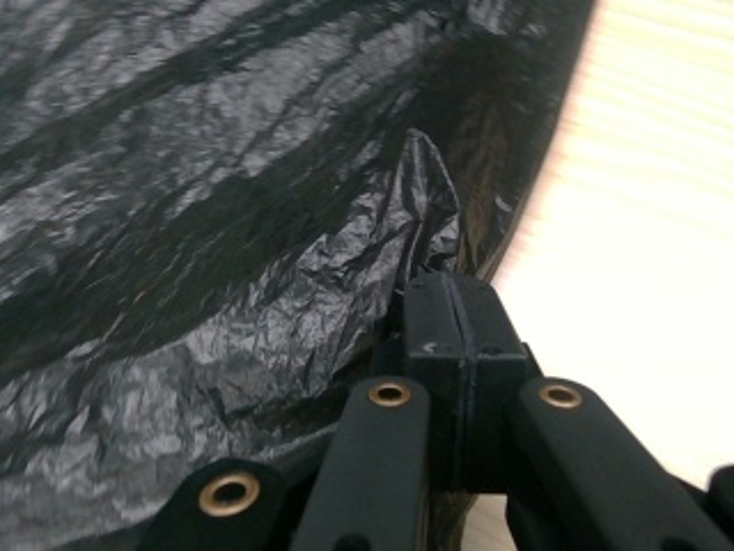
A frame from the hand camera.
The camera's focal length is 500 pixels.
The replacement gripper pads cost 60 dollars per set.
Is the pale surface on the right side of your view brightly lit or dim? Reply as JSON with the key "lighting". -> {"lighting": "bright"}
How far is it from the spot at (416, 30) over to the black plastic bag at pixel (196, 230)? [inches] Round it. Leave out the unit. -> 4
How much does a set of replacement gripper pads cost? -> 60 dollars per set
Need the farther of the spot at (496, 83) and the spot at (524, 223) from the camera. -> spot at (496, 83)
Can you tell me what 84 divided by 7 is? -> 84 divided by 7 is 12.
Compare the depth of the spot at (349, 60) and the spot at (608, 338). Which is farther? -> spot at (349, 60)
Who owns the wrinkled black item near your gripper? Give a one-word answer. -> Unknown
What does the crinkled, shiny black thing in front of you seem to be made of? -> Thin plastic film
